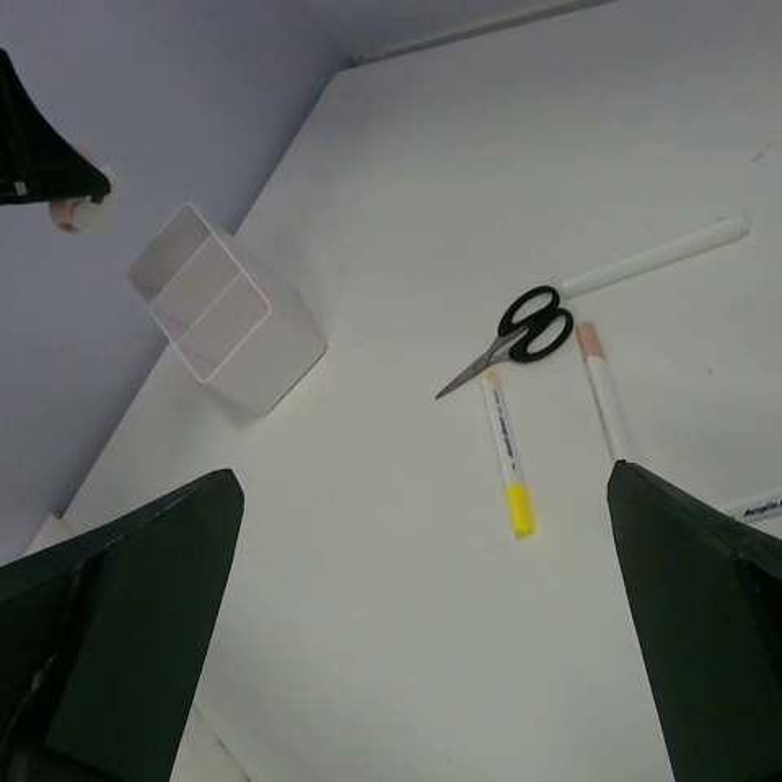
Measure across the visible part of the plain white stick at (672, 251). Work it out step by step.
True span ~ 12.1 cm
Edge pixels: (561, 293), (748, 224)
Apparent span = sqrt((748 - 561)**2 + (293 - 224)**2) = 199 px
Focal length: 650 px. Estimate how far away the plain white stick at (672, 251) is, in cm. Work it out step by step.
Depth = focal length * true span / apparent span = 650 * 12.1 / 199 = 39.5 cm
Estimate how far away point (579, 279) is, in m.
0.435
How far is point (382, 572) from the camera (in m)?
0.430
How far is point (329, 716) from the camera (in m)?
0.401
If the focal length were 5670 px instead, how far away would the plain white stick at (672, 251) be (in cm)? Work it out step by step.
Depth = focal length * true span / apparent span = 5670 * 12.1 / 199 = 344.8 cm
